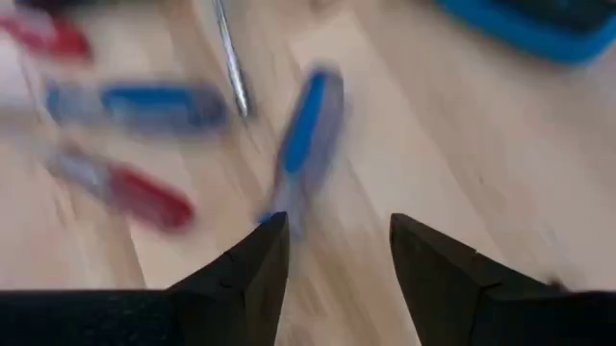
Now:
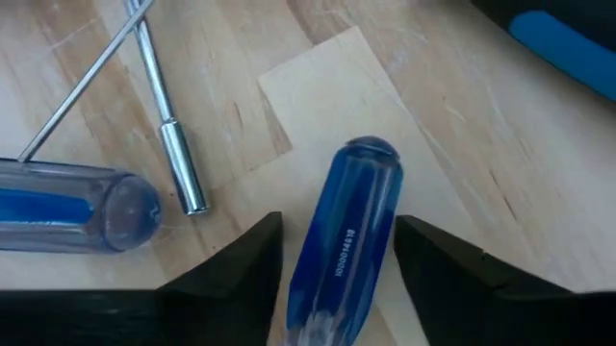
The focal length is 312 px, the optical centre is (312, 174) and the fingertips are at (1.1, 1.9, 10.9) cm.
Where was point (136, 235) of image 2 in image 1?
[210, 119]
